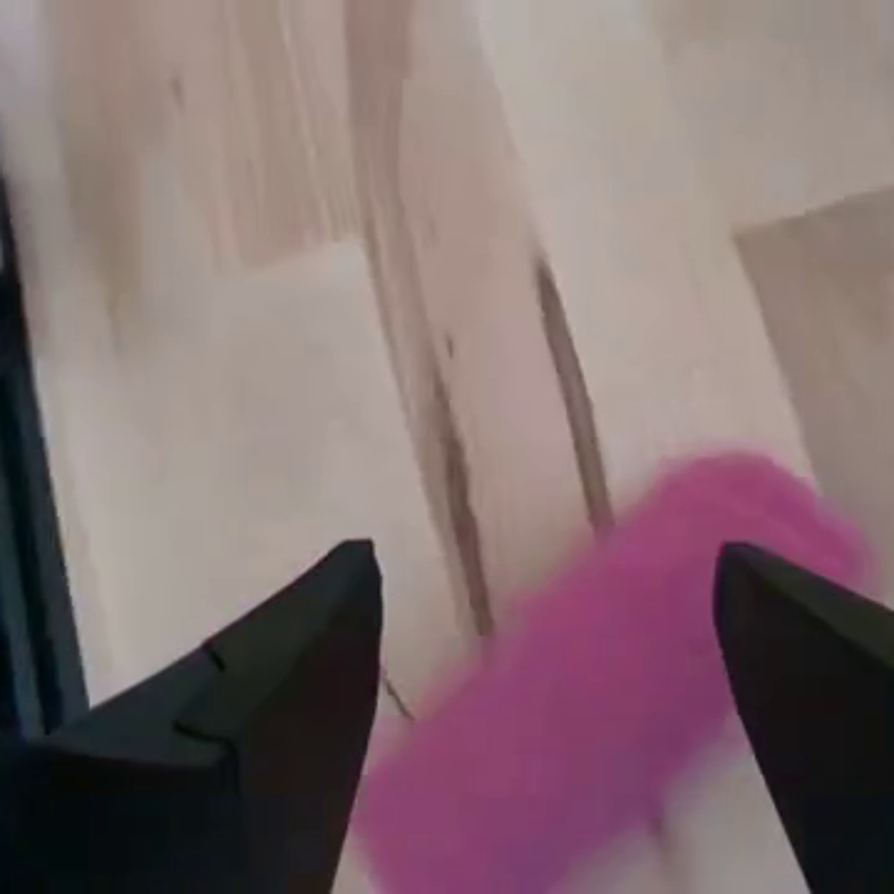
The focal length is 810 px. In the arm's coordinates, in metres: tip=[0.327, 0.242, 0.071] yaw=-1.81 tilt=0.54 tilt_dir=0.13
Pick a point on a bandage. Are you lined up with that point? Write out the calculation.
Bandage: at (612, 671)
Where the gripper would land: (602, 575)
Gap right in the picture ≈ 0.002 m
Gap up in the picture ≈ -0.021 m
Picture right, in the arm's axes = (cos(yaw), sin(yaw)) = (cos(-1.81), sin(-1.81)) = (-0.237, -0.972)
Picture up, in the arm's axes = (-sin(yaw), cos(yaw)) = (0.972, -0.237)
Move = gap right * picture right + gap up * picture up = 0.002 * (-0.237, -0.972) + (-0.021) * (0.972, -0.237) = (-0.021, 0.003) m
New position = tip + move = (0.327, 0.242) + (-0.021, 0.003) = (0.306, 0.245) m
Distance to move = sqrt((-0.021)^2 + 0.003^2) = 0.021 m
Lined up (within 0.02 m)? 0.021 >= 0.02, so no
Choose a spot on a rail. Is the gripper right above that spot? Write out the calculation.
Rail: at (18, 500)
Where the gripper would land: (602, 575)
Gap right in the picture ≈ -0.155 m
Gap up in the picture ≈ 0.019 m
Picture right, in the arm's axes = (cos(yaw), sin(yaw)) = (cos(-1.81), sin(-1.81)) = (-0.237, -0.972)
Picture up, in the arm's axes = (-sin(yaw), cos(yaw)) = (0.972, -0.237)
Move = gap right * picture right + gap up * picture up = -0.155 * (-0.237, -0.972) + 0.019 * (0.972, -0.237) = (0.055, 0.146) m
New position = tip + move = (0.327, 0.242) + (0.055, 0.146) = (0.382, 0.388) m
Distance to move = sqrt(0.055^2 + 0.146^2) = 0.156 m
Lined up (within 0.02 m)? 0.156 >= 0.02, so no
